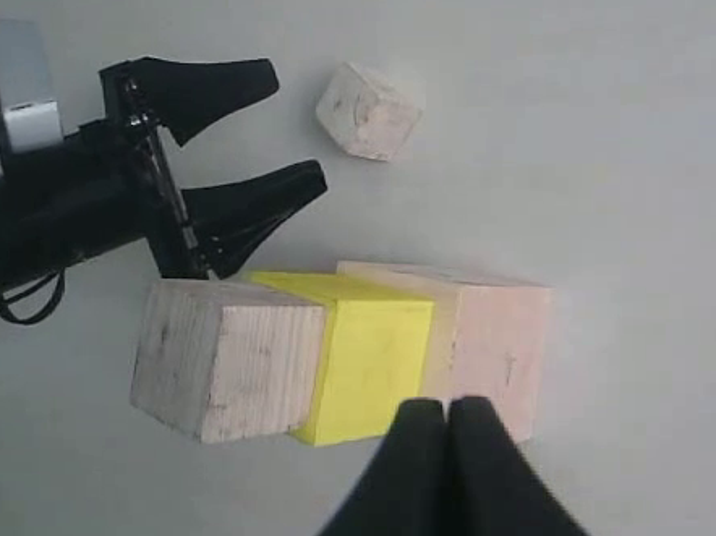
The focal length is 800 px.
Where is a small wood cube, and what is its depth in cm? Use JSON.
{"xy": [229, 355], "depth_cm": 29.6}
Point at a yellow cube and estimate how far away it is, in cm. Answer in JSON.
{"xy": [376, 332], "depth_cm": 35.0}
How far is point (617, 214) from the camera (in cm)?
40.6
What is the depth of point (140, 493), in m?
0.64
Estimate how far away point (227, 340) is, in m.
0.29
